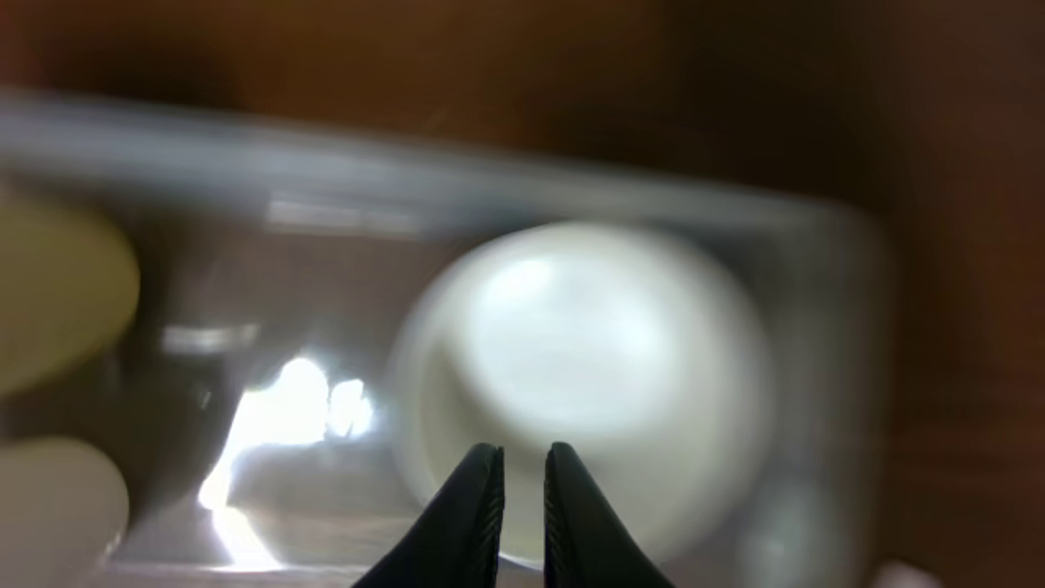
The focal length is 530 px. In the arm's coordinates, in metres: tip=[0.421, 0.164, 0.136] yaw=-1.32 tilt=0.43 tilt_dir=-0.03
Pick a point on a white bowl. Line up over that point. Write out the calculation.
White bowl: at (582, 340)
Where the gripper would land: (481, 368)
Gap right in the picture ≈ 0.040 m
Gap up in the picture ≈ 0.014 m
Picture right, in the arm's axes = (cos(yaw), sin(yaw)) = (cos(-1.32), sin(-1.32)) = (0.248, -0.969)
Picture up, in the arm's axes = (-sin(yaw), cos(yaw)) = (0.969, 0.248)
Move = gap right × picture right + gap up × picture up = 0.040 × (0.248, -0.969) + 0.014 × (0.969, 0.248) = (0.023, -0.035) m
New position = tip + move = (0.421, 0.164) + (0.023, -0.035) = (0.444, 0.129) m
Length of the move = √(0.023² + (-0.035)²) = 0.042 m
Lined up to begin with (within 0.02 m)? 0.042 ≥ 0.02, so no
